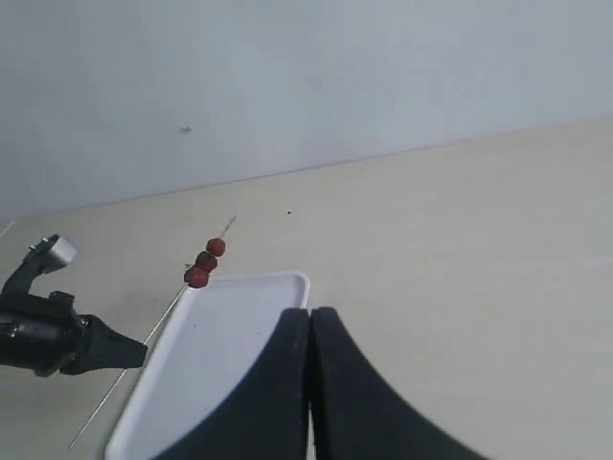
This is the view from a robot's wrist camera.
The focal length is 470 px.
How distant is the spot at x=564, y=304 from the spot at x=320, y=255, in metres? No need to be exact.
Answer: Just about 0.29 m.
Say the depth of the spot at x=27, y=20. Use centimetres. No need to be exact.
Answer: Depth: 72 cm.
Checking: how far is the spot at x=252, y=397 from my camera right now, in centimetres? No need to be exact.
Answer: About 8 cm.
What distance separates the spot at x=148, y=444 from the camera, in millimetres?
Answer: 508 mm, roughly.
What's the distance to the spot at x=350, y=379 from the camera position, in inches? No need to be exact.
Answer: About 3 in from the camera.
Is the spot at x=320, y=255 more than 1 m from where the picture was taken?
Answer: no
